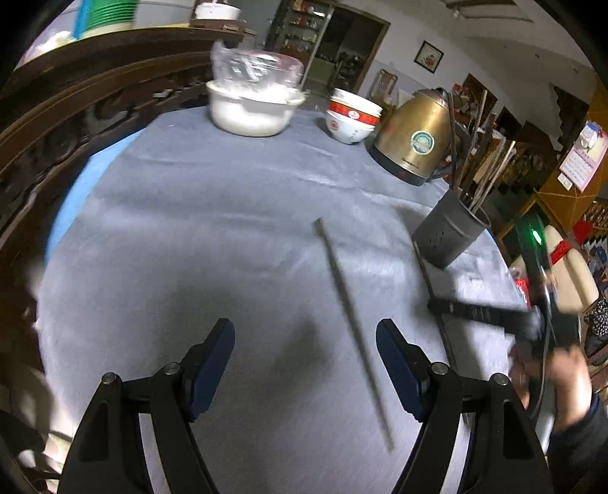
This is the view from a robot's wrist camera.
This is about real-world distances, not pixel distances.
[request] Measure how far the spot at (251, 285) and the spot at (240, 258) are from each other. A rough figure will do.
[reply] 28 millimetres
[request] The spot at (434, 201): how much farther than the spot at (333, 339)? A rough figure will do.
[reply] 260 millimetres
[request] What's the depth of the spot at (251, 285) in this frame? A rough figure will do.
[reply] 192 millimetres
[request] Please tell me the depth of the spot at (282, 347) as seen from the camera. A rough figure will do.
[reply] 169 millimetres
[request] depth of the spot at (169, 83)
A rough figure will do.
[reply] 340 millimetres
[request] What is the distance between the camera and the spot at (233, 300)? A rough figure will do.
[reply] 179 millimetres
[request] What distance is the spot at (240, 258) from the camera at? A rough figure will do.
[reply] 204 millimetres
